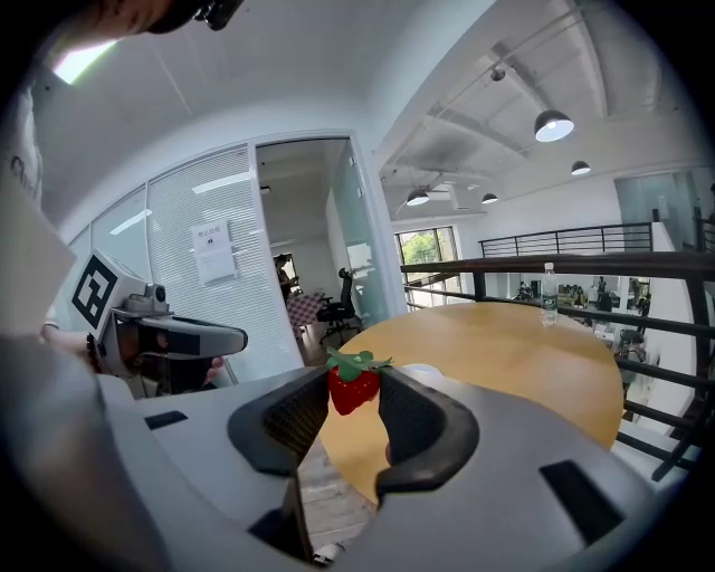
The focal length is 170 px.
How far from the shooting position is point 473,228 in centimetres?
563.5

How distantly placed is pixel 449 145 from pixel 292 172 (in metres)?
3.783

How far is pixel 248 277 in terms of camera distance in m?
1.198

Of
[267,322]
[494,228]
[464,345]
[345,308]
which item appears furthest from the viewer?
[494,228]

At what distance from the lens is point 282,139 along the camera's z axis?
118.3 cm

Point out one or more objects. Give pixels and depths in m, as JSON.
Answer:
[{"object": "small red strawberry", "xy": [352, 390], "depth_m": 0.094}]

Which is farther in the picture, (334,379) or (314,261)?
(314,261)

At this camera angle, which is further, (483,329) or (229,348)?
(483,329)

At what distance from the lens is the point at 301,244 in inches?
166.24

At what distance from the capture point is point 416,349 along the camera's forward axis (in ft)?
1.967

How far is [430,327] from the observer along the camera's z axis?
2.403 feet

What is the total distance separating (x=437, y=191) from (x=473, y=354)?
483.9cm

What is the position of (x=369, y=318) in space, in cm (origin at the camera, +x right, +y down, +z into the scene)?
(16.2, 45.2, 210.7)

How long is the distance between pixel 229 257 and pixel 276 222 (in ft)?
10.725

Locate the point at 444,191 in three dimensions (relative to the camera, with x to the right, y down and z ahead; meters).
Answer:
(2.430, -2.547, 4.052)

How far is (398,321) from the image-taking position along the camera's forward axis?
91.8cm

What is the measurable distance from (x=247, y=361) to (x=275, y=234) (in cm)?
353.8

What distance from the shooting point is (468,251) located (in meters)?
5.913
